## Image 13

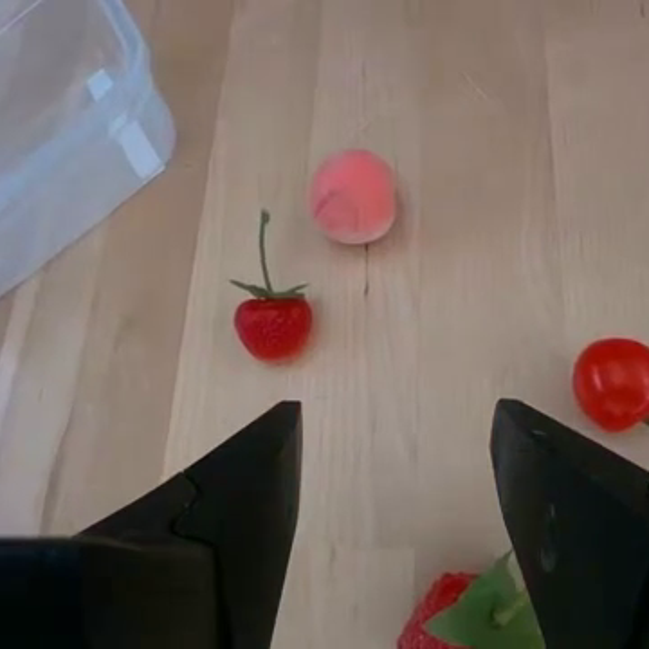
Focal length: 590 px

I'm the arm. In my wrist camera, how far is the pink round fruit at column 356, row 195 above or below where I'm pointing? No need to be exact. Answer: 31 millimeters up
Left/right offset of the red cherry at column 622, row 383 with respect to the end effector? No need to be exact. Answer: 63 millimeters to the right
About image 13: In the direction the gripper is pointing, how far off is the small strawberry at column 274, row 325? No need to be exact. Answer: ~90 millimeters
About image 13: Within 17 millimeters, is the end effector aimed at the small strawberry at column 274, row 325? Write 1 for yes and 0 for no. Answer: 0
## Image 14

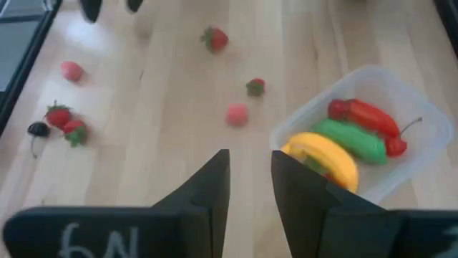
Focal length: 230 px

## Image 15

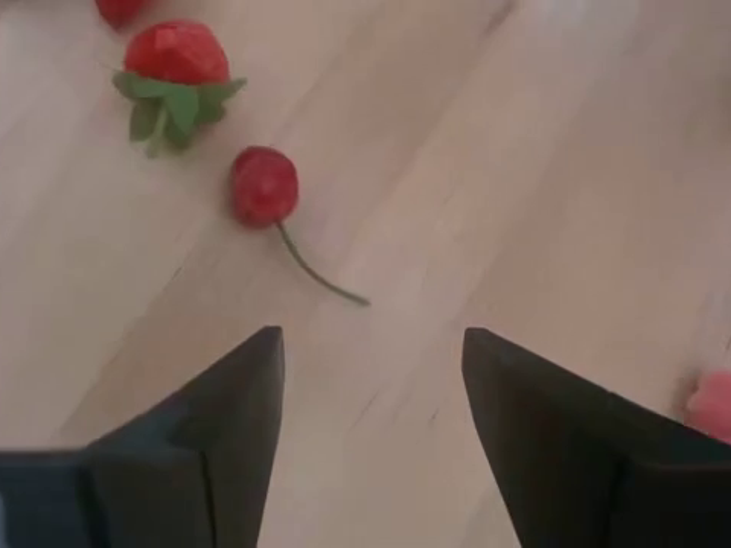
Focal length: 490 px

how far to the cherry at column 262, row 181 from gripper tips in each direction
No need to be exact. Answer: 27 millimeters to the left, then 29 millimeters up, then 58 millimeters forward
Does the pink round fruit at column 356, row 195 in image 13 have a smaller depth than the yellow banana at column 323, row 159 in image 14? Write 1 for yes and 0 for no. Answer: 1
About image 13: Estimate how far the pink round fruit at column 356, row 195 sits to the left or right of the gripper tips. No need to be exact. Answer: 8 millimeters to the left
